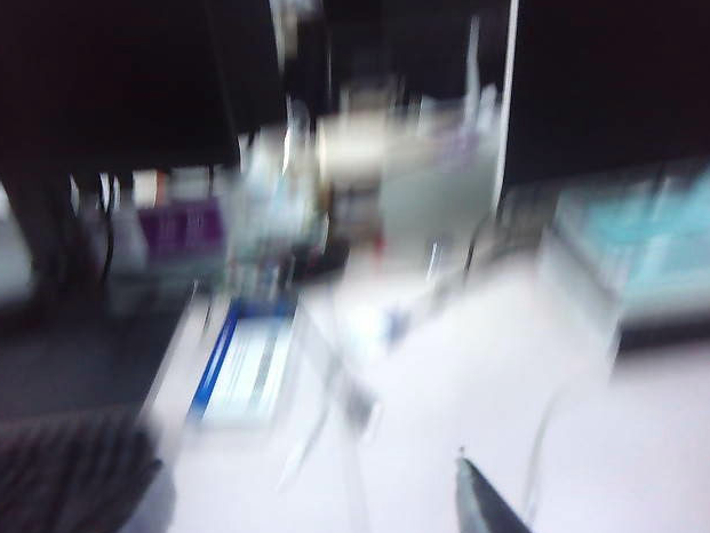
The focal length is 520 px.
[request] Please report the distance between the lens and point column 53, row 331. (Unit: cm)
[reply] 73.0
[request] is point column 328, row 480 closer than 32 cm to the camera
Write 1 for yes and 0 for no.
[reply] 0
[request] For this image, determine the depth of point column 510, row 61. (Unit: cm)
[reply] 50.7
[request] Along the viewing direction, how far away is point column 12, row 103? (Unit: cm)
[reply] 49.7
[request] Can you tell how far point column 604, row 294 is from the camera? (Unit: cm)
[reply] 64.6
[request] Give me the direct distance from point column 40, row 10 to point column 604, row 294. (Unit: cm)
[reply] 66.8
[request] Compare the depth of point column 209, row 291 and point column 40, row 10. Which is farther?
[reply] point column 209, row 291
